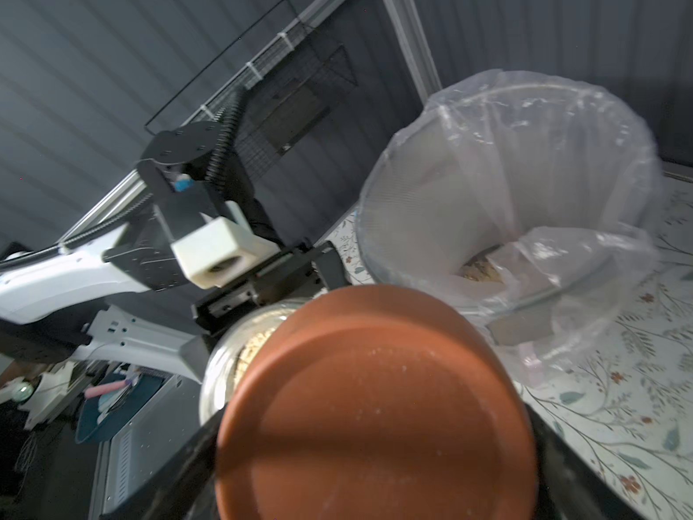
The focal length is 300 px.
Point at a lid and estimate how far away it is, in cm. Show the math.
Pixel: (376, 418)
Opposite edges: (229, 402), (521, 402)
Apparent span = 521 - 229 = 292 px
Real span ≈ 7.1 cm
Depth = focal length × real span / apparent span = 300 × 7.1 / 292 = 7.3 cm
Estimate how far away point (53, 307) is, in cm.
31.7
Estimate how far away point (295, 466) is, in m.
0.07
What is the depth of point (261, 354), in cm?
7.4
